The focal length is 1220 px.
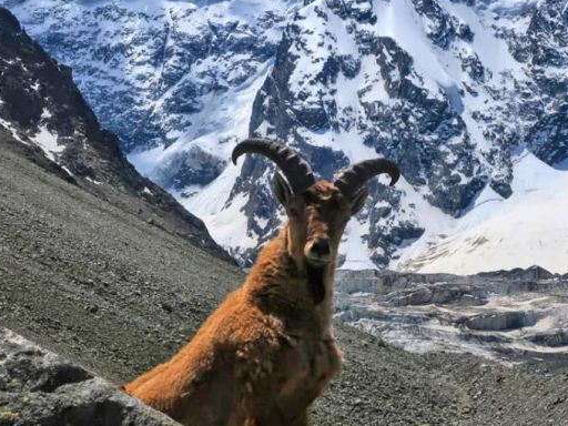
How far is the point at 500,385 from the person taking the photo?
43.8 m

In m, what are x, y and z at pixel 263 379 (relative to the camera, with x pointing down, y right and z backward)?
(1.64, -0.20, -11.94)

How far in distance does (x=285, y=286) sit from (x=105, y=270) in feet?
120

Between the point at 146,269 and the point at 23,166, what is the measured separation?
28.6 meters

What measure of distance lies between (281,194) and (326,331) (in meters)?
2.17

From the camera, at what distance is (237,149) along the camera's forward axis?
15944mm

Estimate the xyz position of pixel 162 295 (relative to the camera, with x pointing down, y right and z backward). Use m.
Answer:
(3.31, -4.86, -48.87)

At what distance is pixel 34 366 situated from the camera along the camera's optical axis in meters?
9.93

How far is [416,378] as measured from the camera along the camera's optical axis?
47454 millimetres

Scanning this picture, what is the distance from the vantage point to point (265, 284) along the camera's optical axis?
1294cm

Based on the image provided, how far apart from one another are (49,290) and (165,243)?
1420 inches

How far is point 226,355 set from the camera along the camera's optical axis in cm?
1219

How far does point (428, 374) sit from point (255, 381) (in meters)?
39.6

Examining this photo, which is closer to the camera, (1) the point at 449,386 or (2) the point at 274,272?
(2) the point at 274,272

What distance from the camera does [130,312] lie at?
42974mm

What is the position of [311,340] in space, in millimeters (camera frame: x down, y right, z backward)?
(1295, 277, -12412)

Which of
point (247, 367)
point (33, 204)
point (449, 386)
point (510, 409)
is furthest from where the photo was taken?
point (33, 204)

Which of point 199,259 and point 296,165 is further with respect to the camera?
point 199,259

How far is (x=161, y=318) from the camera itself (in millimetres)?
44178

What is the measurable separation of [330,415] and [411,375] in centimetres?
1325

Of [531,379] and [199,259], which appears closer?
[531,379]

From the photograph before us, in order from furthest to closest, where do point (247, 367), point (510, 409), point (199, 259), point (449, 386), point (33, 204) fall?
1. point (199, 259)
2. point (33, 204)
3. point (449, 386)
4. point (510, 409)
5. point (247, 367)

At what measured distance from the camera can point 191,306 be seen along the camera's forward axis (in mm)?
49321
